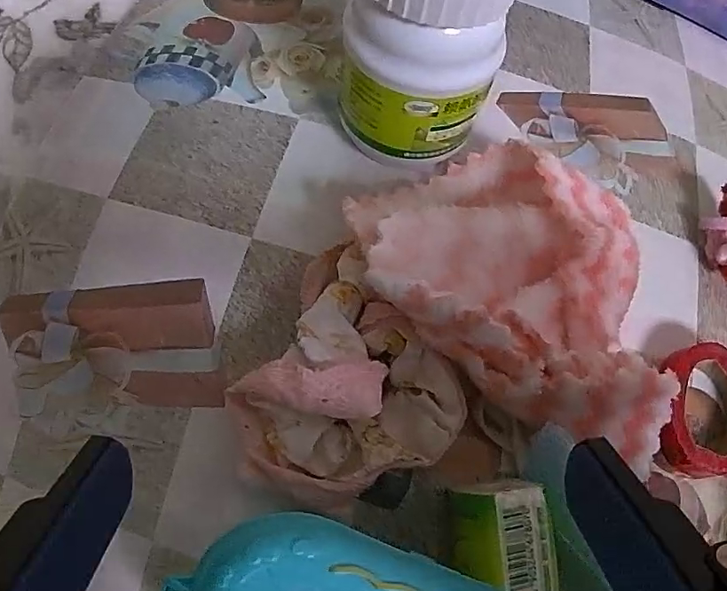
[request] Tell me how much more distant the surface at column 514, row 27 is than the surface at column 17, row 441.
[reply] 85 millimeters
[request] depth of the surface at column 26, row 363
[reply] 186 millimeters
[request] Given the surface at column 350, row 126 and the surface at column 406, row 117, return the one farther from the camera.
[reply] The surface at column 350, row 126
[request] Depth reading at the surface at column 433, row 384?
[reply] 177 millimeters
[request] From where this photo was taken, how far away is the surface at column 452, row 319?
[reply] 159 millimeters
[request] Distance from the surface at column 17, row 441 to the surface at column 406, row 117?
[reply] 193 millimeters
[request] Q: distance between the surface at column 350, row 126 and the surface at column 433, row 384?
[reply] 109 millimeters
